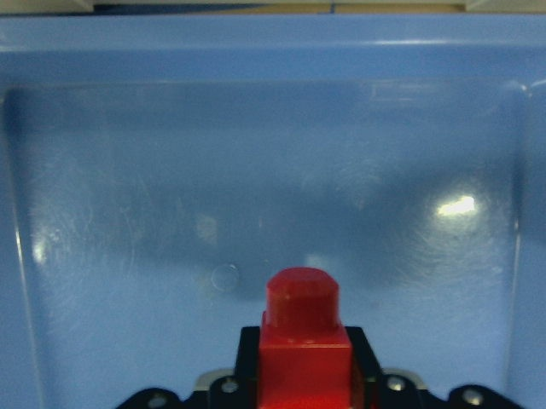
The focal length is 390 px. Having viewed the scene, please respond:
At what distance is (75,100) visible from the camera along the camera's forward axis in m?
0.208

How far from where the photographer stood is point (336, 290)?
14.1 centimetres

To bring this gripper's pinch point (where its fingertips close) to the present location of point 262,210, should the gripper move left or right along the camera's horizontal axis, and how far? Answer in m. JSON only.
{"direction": "left", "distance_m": 0.020}

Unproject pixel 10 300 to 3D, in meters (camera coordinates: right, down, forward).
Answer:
(-0.146, 0.053, 0.216)

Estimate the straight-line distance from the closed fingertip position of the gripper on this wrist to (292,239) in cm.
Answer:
7.7

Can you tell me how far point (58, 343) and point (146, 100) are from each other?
150 mm

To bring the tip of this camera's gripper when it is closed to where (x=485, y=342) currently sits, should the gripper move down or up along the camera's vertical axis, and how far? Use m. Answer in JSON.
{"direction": "down", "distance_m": 0.028}

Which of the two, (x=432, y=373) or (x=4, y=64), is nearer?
(x=4, y=64)

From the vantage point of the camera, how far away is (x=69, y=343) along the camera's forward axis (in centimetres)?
23.0

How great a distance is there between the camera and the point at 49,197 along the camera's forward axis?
0.216 metres

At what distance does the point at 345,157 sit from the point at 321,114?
27mm

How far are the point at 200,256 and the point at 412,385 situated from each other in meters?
0.142

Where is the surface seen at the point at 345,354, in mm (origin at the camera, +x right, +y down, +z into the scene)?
(23, 51, 132)

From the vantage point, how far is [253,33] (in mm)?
171

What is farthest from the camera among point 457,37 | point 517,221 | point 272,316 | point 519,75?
point 517,221

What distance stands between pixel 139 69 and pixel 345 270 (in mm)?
156

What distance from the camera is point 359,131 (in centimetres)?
22.0

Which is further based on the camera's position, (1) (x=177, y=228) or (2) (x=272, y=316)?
(1) (x=177, y=228)

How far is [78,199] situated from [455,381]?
9.95 inches

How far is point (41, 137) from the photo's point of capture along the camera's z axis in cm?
21.1

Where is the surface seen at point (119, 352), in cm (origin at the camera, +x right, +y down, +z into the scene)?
(-9.3, 8.8, 23.3)

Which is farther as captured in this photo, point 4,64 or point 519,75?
point 519,75

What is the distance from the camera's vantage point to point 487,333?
0.804 ft

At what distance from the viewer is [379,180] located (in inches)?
8.85

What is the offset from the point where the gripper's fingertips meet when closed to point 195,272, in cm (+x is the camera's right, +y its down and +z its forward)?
(-5.8, -1.9, 6.7)

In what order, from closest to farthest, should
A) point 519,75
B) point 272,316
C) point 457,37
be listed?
point 272,316 < point 457,37 < point 519,75

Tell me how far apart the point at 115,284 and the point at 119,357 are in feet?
0.150
